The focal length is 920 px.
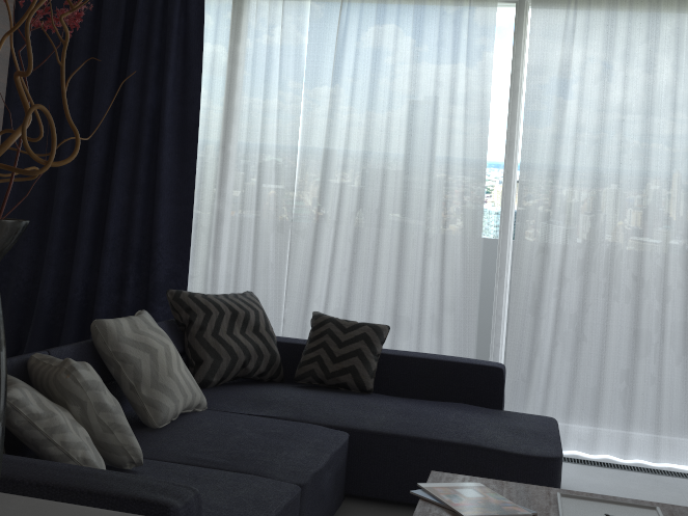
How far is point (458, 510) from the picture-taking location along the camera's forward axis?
2658 mm

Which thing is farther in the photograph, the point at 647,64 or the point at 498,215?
the point at 498,215

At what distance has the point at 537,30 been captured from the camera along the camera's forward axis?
506cm

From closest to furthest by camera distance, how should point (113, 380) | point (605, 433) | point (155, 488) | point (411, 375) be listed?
point (155, 488), point (113, 380), point (411, 375), point (605, 433)

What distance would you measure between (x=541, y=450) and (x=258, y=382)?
1474 millimetres

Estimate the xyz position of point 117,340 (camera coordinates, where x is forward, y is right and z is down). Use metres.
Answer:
(3.45, -0.84, 0.30)

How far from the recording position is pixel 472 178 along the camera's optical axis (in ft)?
17.1

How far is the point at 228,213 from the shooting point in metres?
5.49

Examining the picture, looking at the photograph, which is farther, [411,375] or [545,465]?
[411,375]

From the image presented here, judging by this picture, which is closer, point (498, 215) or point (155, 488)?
point (155, 488)

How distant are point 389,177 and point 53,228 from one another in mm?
2073

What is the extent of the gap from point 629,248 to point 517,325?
2.42 feet

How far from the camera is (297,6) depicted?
5.36 m

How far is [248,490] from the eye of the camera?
2.83 metres

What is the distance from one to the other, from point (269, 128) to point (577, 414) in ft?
7.78

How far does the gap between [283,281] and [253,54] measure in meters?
1.37

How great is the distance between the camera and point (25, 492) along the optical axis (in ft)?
6.83

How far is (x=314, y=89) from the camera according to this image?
5.35 metres

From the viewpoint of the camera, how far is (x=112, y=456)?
2.85 metres

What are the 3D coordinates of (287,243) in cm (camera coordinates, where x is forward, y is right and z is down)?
(541, -33, -9)

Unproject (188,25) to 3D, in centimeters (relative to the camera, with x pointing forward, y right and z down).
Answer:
(543, -94, -140)

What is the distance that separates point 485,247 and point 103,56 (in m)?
2.57

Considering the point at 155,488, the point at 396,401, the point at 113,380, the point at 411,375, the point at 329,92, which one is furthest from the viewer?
the point at 329,92
